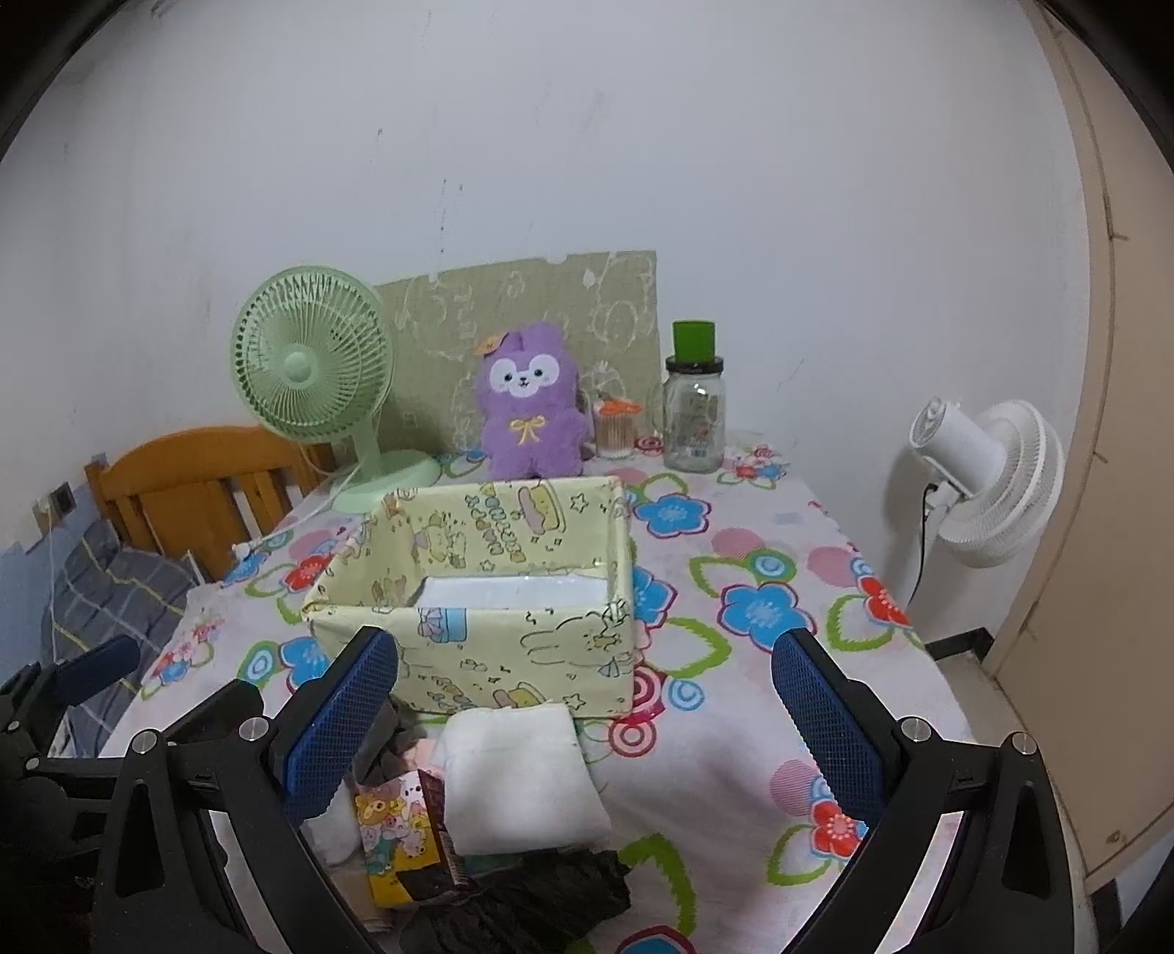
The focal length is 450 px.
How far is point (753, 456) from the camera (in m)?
0.59
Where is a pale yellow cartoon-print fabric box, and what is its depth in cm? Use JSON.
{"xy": [569, 525], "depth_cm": 36.0}
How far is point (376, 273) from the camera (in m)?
0.57
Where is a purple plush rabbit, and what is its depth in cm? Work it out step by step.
Position in the image: (527, 382)
Edges: (481, 407), (575, 396)
Span in the image = sqrt((575 - 481)**2 + (407 - 396)**2) = 95 px
Actual span ~ 12.5 cm
Distance from the camera = focal length * actual span / span in the image = 450 * 12.5 / 95 = 59.2 cm
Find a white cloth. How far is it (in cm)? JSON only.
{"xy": [519, 789], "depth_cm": 18.2}
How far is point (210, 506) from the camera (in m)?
0.73
